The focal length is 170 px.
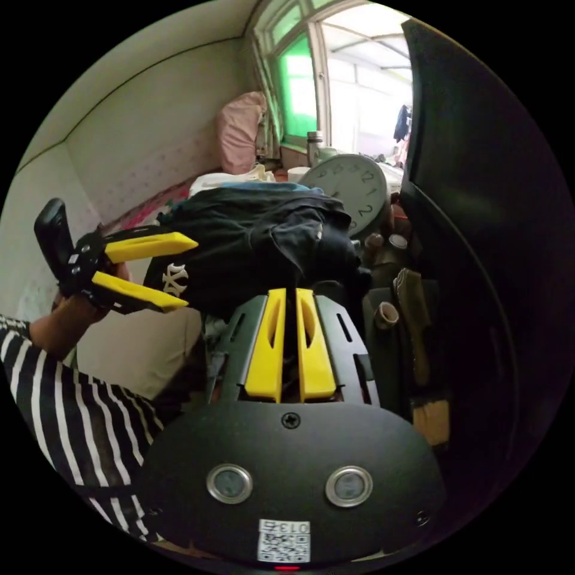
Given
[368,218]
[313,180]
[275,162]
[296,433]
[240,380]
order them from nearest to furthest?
[296,433], [240,380], [368,218], [313,180], [275,162]

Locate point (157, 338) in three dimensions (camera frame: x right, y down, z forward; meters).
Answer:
(-0.502, 0.174, 0.515)

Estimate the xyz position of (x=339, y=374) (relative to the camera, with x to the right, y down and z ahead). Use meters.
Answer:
(0.022, 0.034, 0.064)

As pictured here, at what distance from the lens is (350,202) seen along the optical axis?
50.8 centimetres

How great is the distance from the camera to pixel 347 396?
5.5cm

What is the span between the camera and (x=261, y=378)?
0.208ft

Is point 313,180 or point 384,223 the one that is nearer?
point 384,223

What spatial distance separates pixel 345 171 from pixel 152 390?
1.086 meters

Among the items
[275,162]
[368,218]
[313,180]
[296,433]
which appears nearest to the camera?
[296,433]

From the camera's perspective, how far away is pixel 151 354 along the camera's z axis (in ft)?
1.566

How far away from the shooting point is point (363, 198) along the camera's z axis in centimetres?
47.3

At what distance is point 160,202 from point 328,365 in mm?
2864

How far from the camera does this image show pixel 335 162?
569 mm

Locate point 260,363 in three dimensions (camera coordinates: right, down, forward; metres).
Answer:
(-0.012, 0.031, 0.069)

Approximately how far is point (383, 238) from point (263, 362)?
0.560m

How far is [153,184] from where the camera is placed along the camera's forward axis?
2.080m

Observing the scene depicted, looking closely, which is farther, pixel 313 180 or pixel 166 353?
pixel 313 180

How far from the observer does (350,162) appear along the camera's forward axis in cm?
52.2

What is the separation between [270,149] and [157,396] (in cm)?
238.8

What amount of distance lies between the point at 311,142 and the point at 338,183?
0.554m

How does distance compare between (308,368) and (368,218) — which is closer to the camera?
(308,368)

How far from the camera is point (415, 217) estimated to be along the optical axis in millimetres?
330

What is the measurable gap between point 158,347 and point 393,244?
894 mm
